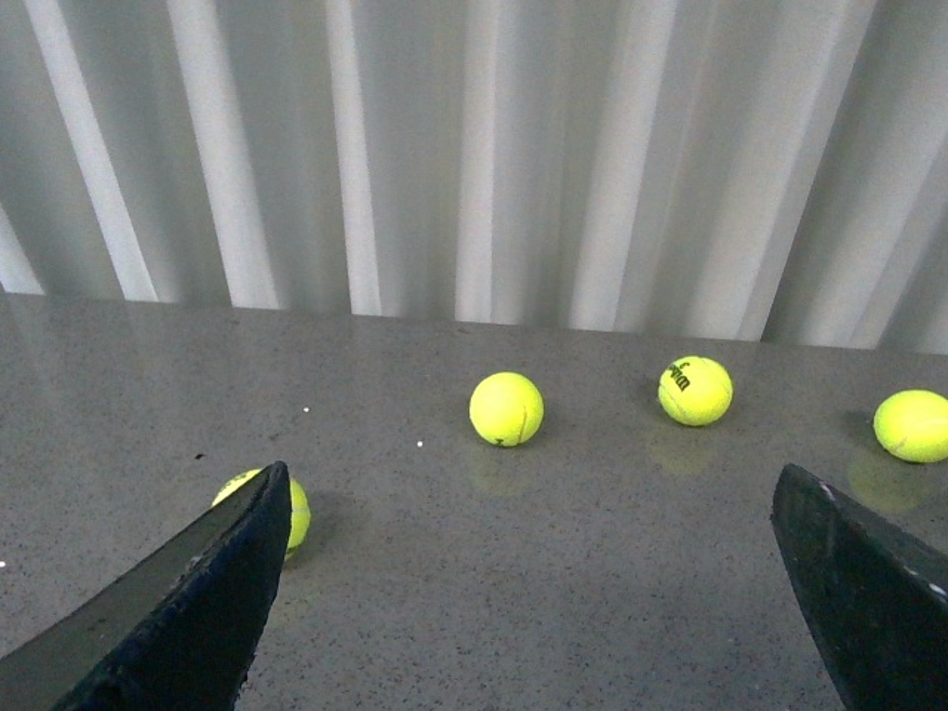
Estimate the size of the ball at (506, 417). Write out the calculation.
Actual span ≈ 6.7 cm
Edge pixels: (506, 372), (506, 446)
Apparent span = 446 − 372 = 74 px
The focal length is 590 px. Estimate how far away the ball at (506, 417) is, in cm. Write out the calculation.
Depth = focal length × actual span ÷ apparent span = 590 × 6.7 ÷ 74 = 53.4 cm
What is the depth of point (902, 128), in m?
0.614
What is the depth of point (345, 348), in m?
0.697
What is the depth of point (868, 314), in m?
0.729
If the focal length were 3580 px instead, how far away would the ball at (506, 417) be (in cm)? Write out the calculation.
Depth = focal length × actual span ÷ apparent span = 3580 × 6.7 ÷ 74 = 324.1 cm
